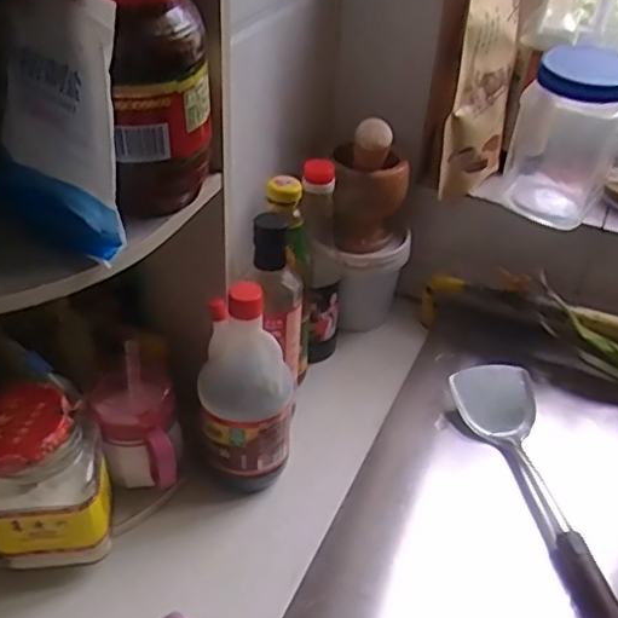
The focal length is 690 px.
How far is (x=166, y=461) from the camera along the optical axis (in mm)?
594

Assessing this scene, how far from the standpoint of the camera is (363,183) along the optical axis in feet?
2.54

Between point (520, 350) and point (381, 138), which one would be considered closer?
point (381, 138)

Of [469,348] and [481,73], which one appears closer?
[481,73]

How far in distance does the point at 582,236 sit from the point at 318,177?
317 millimetres

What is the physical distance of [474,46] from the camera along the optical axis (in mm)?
762

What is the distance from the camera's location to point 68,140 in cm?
43.3

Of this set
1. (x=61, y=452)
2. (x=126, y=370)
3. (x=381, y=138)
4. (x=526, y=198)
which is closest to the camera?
(x=61, y=452)

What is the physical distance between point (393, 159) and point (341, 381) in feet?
0.82

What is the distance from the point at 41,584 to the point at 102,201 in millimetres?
396

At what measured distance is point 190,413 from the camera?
2.217ft

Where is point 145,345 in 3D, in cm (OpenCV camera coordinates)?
(-15.7, 3.7, 66.3)

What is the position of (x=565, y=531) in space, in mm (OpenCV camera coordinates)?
(244, 212, 633)

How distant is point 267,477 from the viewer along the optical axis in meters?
0.68

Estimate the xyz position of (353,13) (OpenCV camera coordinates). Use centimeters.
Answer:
(4.8, -31.0, 80.1)

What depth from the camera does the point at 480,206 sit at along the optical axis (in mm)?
851

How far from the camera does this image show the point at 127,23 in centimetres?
44.0

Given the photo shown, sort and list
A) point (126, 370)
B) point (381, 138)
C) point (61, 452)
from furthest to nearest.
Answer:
point (381, 138) > point (126, 370) > point (61, 452)

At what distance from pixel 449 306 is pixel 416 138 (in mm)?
205

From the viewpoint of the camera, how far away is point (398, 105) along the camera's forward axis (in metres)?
0.85

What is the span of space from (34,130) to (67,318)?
0.25m

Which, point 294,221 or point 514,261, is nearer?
point 294,221

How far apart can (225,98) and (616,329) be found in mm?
534
